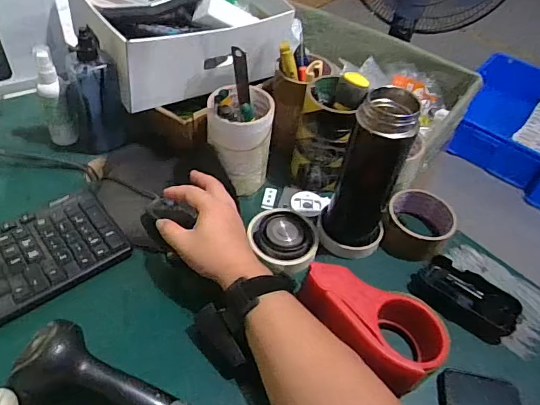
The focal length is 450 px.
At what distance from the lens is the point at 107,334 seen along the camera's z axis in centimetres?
46.6

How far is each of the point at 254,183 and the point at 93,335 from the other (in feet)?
0.915

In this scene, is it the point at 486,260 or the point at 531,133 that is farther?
the point at 531,133

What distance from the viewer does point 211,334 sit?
45.3 centimetres

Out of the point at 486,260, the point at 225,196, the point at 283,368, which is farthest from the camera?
the point at 486,260

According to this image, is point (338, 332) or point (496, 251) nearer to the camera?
point (338, 332)

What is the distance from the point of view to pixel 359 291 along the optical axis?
1.535 ft

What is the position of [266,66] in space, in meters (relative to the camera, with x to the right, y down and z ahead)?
(-0.005, -0.211, 0.687)

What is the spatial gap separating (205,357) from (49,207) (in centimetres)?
27.8

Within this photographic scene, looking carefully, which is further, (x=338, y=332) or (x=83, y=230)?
(x=83, y=230)

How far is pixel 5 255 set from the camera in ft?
1.617

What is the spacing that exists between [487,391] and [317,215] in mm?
267

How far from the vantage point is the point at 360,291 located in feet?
1.535

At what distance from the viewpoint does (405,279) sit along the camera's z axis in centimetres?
56.0

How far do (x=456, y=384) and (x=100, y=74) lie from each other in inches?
21.48

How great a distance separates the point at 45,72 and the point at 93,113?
0.259 ft

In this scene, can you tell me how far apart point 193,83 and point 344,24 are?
0.612 meters

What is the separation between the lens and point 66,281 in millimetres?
490

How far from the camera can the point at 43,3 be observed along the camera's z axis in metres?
0.680

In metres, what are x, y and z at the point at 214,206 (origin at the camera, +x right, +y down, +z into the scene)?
(-0.061, 0.004, 0.479)

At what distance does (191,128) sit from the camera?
614 millimetres

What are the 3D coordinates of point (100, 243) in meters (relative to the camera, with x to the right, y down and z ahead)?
(-0.203, 0.049, 0.521)

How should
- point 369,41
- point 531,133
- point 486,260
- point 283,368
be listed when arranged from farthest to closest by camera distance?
point 531,133, point 369,41, point 486,260, point 283,368
